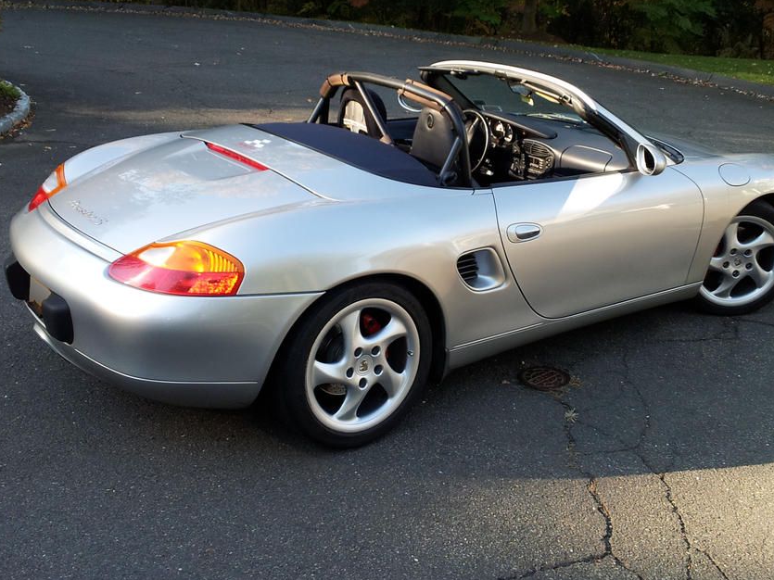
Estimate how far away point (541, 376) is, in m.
4.129
